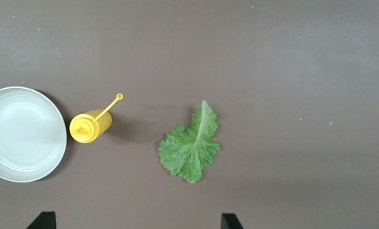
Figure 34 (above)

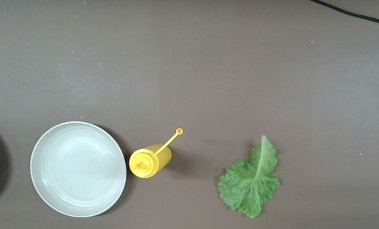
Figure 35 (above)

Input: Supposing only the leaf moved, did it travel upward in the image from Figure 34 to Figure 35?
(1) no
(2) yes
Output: (1) no
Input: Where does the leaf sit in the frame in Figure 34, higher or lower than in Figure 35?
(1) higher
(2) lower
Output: (1) higher
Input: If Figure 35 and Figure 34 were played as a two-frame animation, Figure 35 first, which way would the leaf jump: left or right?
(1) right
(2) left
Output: (2) left
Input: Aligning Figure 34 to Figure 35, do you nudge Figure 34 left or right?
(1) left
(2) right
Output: (2) right
